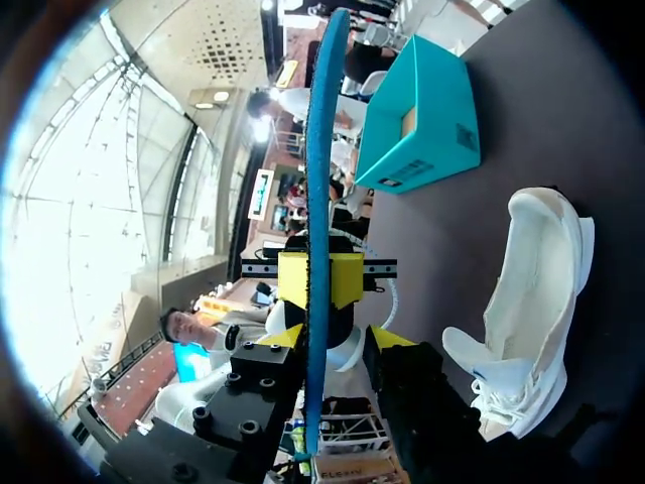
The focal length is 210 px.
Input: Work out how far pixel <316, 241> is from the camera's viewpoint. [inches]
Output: Approx. 3.0 inches
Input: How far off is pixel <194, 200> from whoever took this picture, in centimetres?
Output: Approx. 512.5 centimetres
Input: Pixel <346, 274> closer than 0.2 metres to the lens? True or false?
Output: True
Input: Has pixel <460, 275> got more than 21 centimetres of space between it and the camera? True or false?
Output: True
